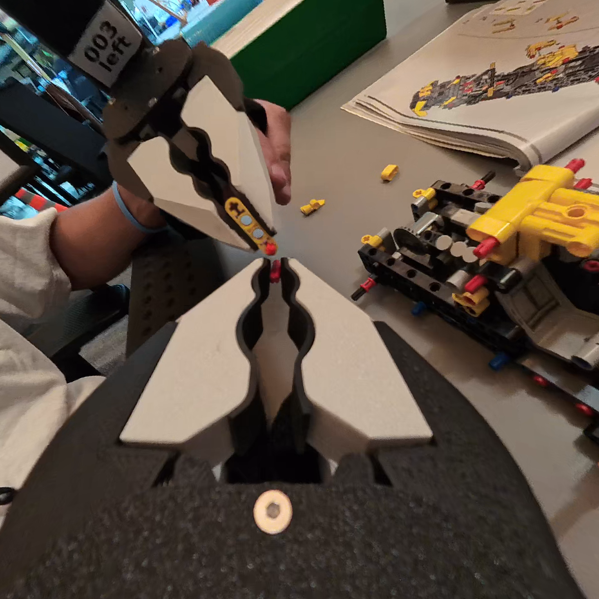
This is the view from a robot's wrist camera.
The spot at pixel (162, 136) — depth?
16.6cm, roughly.

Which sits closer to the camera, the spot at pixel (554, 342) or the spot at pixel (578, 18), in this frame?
It looks like the spot at pixel (554, 342) is nearer.

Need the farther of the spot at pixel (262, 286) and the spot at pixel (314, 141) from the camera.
The spot at pixel (314, 141) lies farther out.

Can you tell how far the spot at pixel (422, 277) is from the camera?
I'd estimate 17.9cm.

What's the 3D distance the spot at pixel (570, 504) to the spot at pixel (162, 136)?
Approximately 24.5cm.

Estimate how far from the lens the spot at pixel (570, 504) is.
Estimated at 12.7cm.

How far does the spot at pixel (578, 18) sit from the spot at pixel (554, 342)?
Estimated: 31.0cm.

